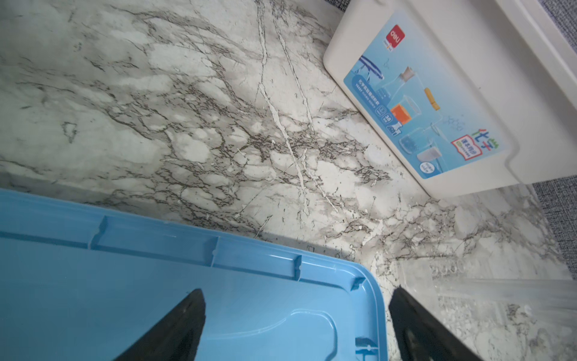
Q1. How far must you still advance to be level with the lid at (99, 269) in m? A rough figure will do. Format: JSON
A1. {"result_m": 0.03}

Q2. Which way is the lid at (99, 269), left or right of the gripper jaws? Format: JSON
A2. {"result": "left"}

